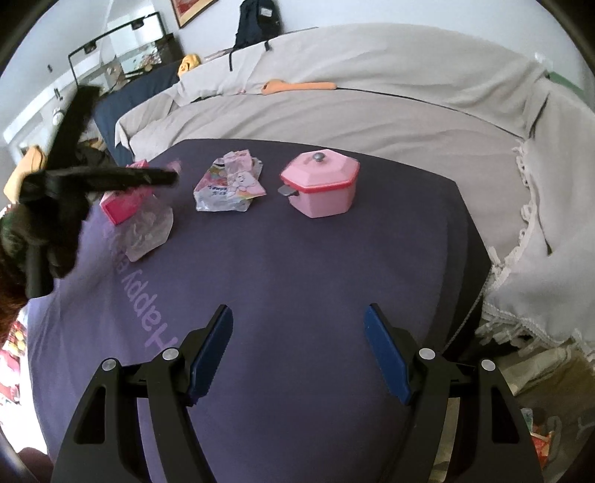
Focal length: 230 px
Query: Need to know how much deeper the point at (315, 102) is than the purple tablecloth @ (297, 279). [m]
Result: Around 0.397 meters
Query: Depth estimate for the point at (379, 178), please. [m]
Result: Around 0.224 meters
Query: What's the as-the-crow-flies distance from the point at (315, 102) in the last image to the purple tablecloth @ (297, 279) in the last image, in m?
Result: Around 0.593 meters
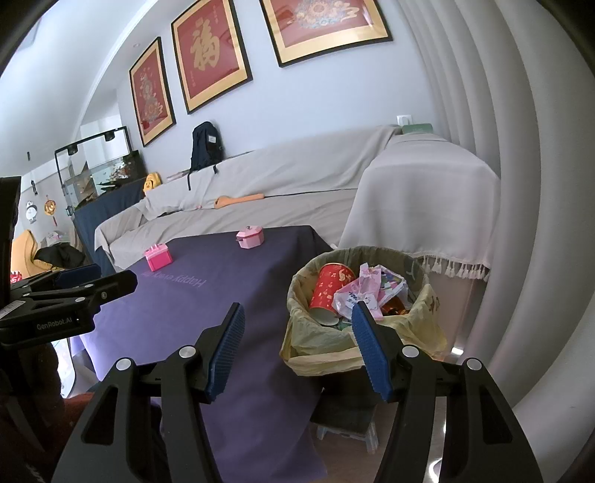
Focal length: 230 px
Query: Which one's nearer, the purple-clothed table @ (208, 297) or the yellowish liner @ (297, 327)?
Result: The yellowish liner
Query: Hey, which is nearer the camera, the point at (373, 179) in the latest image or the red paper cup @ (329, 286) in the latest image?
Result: The red paper cup @ (329, 286) in the latest image
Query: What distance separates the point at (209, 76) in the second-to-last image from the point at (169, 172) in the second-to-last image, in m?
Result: Around 1.491 meters
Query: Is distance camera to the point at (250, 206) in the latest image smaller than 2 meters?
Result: Yes
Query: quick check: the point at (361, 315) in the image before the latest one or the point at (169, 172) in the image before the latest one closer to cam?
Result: The point at (361, 315) in the image before the latest one
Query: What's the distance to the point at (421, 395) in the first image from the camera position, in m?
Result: Around 0.052 meters
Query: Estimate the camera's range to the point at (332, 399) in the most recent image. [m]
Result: Around 0.387 meters
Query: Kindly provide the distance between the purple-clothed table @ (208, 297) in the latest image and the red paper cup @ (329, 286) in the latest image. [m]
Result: Around 0.208 meters
